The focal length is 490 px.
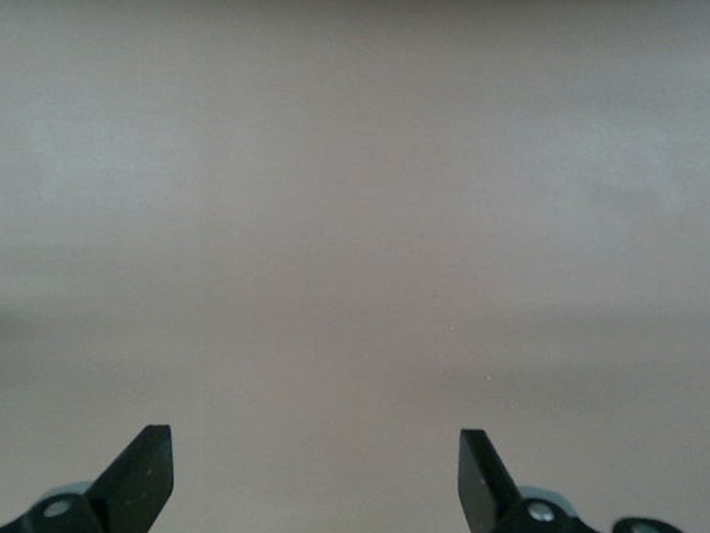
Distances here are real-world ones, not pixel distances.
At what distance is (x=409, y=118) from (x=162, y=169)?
0.29 m

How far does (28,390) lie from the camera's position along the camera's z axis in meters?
0.59

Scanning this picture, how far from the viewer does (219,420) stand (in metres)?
0.60

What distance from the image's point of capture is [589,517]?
2.066ft

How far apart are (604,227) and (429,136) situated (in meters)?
0.24

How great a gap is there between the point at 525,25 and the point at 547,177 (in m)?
0.18

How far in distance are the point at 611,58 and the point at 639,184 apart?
152 mm

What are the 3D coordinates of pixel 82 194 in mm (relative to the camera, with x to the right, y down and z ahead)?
(-321, -85, 571)

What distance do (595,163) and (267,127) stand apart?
15.44 inches

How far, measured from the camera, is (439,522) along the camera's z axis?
0.63 m

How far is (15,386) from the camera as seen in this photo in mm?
593

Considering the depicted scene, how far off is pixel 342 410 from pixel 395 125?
35.1cm

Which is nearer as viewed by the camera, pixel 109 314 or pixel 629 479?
pixel 109 314

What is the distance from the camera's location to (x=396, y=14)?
55.8 centimetres

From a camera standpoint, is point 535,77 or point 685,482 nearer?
point 535,77

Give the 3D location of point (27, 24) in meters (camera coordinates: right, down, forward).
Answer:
(-0.375, -0.276, 0.549)

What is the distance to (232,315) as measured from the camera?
1.939ft

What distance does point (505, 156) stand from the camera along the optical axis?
579 mm

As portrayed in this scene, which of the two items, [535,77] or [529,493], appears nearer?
[535,77]

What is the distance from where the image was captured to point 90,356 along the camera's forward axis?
23.30 inches

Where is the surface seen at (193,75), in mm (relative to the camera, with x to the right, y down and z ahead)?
(-187, -221, 560)
